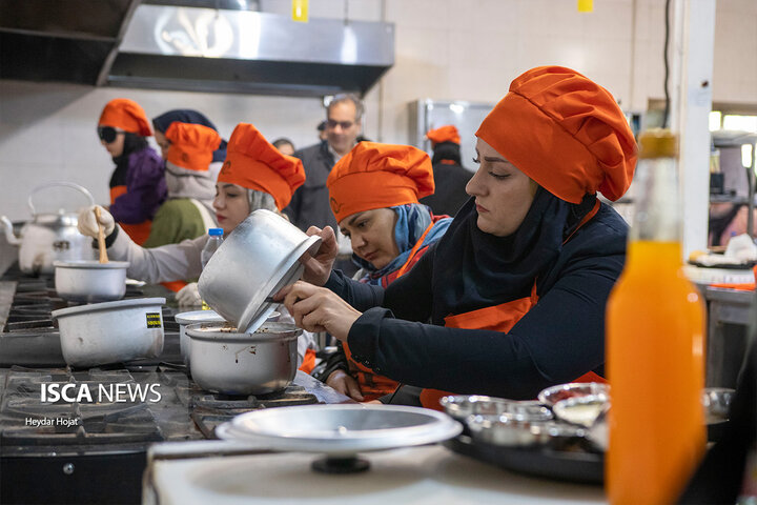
Give me the range from the camera to the spot at pixel (498, 152).
Answer: 2.14 m.
Looking at this photo, what's the depth of the pot lid near (341, 428)?
Answer: 1.52 m.
distance from camera to the orange chef hat near (563, 134)?
Answer: 2.09 m.
Taking 4.3 m as the threshold, is the spot at pixel (328, 319) beyond it from the camera?
Answer: No.
